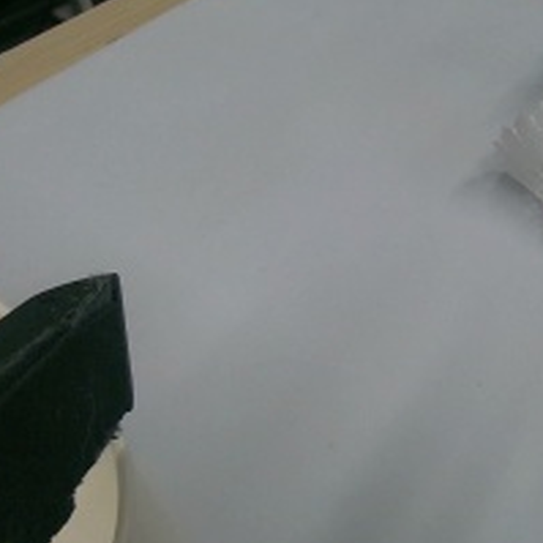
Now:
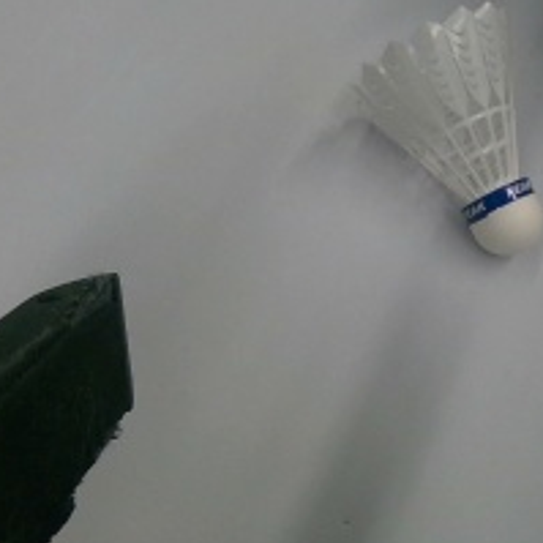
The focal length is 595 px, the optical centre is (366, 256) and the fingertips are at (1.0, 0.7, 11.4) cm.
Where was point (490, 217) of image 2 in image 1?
out of view
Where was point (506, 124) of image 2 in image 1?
out of view
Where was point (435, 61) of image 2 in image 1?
out of view
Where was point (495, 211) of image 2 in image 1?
out of view
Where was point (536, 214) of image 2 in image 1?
out of view
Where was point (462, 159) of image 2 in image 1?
out of view
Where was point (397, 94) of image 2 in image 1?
[522, 145]
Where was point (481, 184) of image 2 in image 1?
out of view
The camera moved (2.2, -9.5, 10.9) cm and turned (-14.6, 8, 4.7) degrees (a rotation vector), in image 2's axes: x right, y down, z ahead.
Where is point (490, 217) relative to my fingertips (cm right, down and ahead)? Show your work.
Same point in image 1: out of view, so can't triangulate
Estimated depth: about 20.5 cm
Right of the camera = (x - centre x) * depth / focal length = (490 - 366) * 20.5 / 595 = 4.3 cm
Down from the camera = (y - centre y) * depth / focal length = (217 - 256) * 20.5 / 595 = -1.3 cm
Offset = (right, down, depth) - fingertips = (4.3, -1.3, 20.5) - (1.0, 0.7, 11.4) = (3.3, -2.0, 9.1) cm
Between the fingers? no
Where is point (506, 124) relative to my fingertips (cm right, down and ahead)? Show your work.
Same point in image 1: out of view, so can't triangulate
Estimated depth: about 20.5 cm
Right of the camera = (x - centre x) * depth / focal length = (506 - 366) * 20.5 / 595 = 4.8 cm
Down from the camera = (y - centre y) * depth / focal length = (124 - 256) * 20.5 / 595 = -4.5 cm
Offset = (right, down, depth) - fingertips = (4.8, -4.5, 20.5) - (1.0, 0.7, 11.4) = (3.8, -5.2, 9.1) cm
Between the fingers? no
